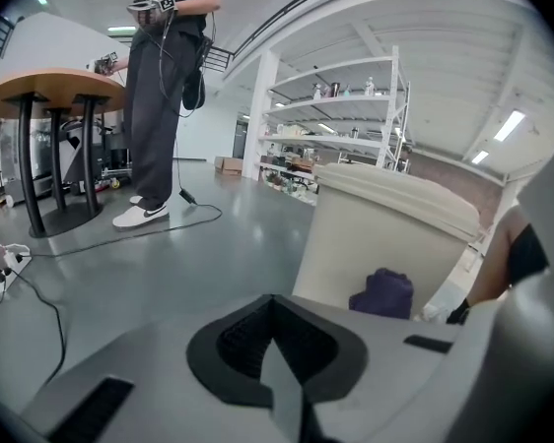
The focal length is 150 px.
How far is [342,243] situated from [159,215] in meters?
0.857

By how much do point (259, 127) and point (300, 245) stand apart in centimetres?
224.7

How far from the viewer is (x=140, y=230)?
57.2cm

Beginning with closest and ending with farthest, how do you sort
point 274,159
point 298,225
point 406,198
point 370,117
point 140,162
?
point 406,198 < point 140,162 < point 298,225 < point 370,117 < point 274,159

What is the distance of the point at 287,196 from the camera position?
1.787m

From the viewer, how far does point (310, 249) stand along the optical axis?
0.308 metres

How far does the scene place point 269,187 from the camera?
2.078 metres

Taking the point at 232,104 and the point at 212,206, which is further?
the point at 232,104

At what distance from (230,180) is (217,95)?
4555 millimetres

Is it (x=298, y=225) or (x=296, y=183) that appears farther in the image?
(x=296, y=183)

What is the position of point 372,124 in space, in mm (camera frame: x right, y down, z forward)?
(1194, -1204, 1491)

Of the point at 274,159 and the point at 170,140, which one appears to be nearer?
the point at 170,140

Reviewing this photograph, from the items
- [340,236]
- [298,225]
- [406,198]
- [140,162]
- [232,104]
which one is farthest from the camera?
[232,104]

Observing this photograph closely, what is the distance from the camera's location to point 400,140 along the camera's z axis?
1.228 m

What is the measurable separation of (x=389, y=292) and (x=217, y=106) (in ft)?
20.710

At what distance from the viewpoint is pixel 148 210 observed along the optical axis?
60.6 centimetres

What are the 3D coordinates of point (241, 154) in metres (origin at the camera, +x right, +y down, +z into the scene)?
(-1.514, -2.883, 5.902)

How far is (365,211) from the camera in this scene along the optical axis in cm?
20.1

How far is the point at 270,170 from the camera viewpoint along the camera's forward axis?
2637 millimetres

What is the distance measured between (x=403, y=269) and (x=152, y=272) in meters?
0.650

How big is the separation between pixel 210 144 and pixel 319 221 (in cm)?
588.0

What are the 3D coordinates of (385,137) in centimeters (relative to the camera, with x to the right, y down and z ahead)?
(87.1, -66.7, 94.7)

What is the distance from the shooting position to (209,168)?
2914 millimetres
